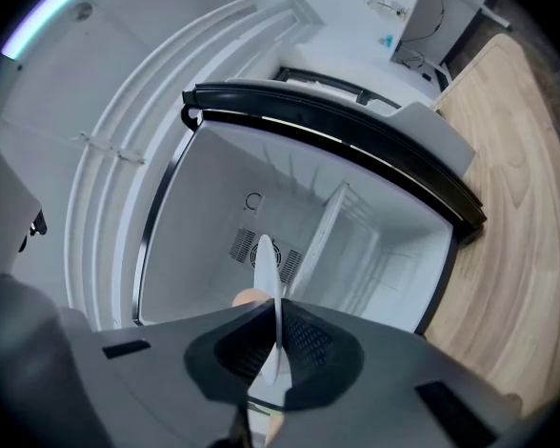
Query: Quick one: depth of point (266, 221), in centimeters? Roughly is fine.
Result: 37 cm
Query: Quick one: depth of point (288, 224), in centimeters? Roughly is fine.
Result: 36 cm
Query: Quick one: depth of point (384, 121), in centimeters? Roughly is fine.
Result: 11 cm
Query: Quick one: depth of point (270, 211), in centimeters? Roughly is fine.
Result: 37 cm
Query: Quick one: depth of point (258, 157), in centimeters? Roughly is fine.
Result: 22 cm
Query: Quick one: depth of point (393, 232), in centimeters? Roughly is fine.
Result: 24 cm
